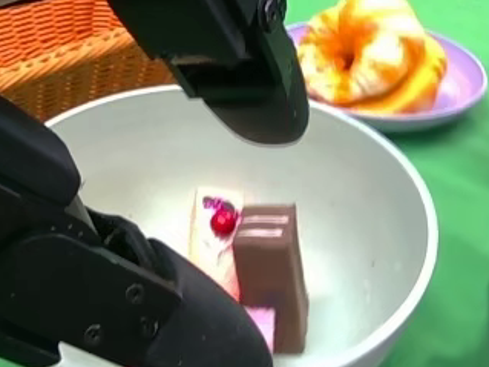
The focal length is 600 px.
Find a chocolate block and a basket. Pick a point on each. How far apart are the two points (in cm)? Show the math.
Chocolate block: pixel (267, 241), depth ~ 26.3 cm
Basket: pixel (52, 54), depth ~ 40.8 cm
Offset across the image ~ 16.0 cm
Depth offset = 40.8 - 26.3 = 14.5 cm
Distance = sqrt(offset across the image**2 + depth offset**2) = sqrt(16.0**2 + 14.5**2) = 21.6 cm
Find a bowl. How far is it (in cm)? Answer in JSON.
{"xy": [144, 146], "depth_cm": 35.2}
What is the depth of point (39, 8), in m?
0.57
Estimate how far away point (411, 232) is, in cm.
26.4
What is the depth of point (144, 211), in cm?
34.8
